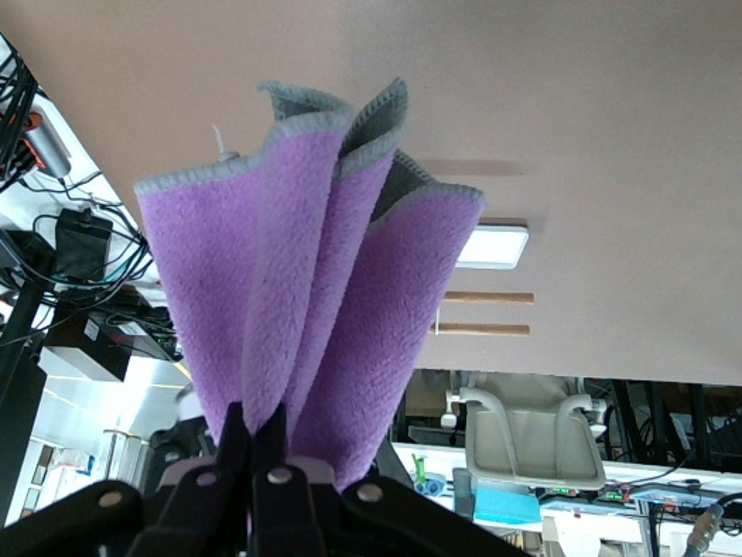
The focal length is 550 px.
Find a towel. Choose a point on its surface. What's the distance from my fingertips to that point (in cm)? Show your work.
Where the fingertips would meet: pixel (258, 429), depth: about 16.4 cm
Towel: pixel (305, 252), depth: about 13.9 cm
Ahead = object depth - fingertip depth = 13.9 - 16.4 = -2.5 cm
Right of the fingertips: about 1.4 cm
Down from the fingertips: about -5.4 cm
Straight-line distance = sqrt(ahead^2 + right^2 + down^2) = sqrt((-2.5)^2 + 1.4^2 + (-5.4)^2) = 6.1 cm
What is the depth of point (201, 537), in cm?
9.1
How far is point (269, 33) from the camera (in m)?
0.518
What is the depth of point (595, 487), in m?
1.831
